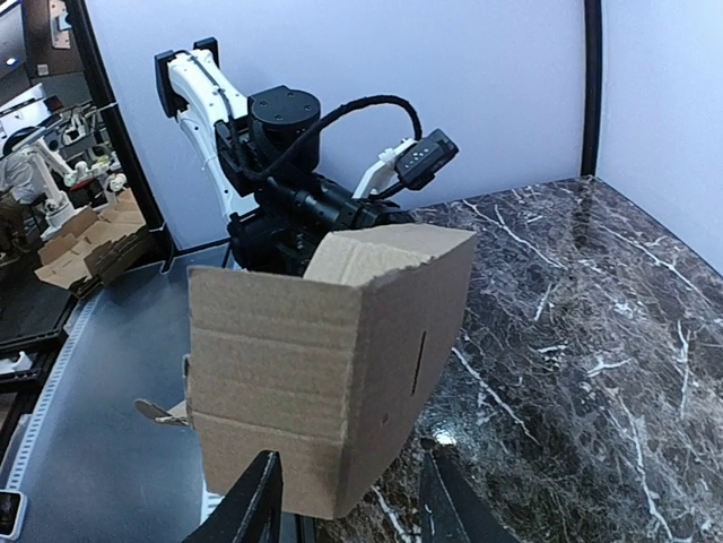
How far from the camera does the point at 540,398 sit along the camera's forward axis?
0.391 m

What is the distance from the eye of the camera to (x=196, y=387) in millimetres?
109

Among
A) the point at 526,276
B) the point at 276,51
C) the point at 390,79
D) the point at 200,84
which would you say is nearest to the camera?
the point at 200,84

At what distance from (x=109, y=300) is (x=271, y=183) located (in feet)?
1.964

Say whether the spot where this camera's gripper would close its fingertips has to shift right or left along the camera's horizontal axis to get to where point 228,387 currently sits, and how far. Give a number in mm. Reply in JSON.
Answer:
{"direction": "left", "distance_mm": 37}

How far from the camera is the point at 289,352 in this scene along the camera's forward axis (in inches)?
4.06

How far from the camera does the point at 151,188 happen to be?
0.719 m

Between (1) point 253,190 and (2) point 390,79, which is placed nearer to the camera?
(1) point 253,190

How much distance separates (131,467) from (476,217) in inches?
27.69

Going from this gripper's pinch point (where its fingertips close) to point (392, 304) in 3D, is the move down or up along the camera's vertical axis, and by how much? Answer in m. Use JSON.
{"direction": "up", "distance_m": 0.042}

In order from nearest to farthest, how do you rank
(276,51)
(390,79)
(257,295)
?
(257,295)
(276,51)
(390,79)

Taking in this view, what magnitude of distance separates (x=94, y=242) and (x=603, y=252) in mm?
1176

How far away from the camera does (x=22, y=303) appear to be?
0.749 metres

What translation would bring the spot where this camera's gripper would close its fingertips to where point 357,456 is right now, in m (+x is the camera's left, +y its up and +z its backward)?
(-0.002, -0.008, -0.023)

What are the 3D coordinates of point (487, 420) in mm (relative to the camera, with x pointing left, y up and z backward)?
(-150, -162, -387)

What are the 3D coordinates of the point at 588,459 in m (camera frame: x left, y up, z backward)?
(-0.246, -0.193, -0.317)

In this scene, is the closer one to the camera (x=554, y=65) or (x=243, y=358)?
(x=243, y=358)

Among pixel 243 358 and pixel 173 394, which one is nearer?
pixel 243 358

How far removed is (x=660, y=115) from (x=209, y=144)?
2.647ft

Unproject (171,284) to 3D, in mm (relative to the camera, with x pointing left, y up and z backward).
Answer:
(359, -23, -717)

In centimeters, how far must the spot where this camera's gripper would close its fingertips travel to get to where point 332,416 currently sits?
1.8

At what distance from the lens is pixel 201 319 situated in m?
0.103

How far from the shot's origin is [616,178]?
2.408 ft

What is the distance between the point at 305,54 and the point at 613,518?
0.795m

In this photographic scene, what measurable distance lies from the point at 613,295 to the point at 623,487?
0.970ft

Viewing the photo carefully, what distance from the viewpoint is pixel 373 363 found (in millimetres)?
110

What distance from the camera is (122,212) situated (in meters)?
0.986
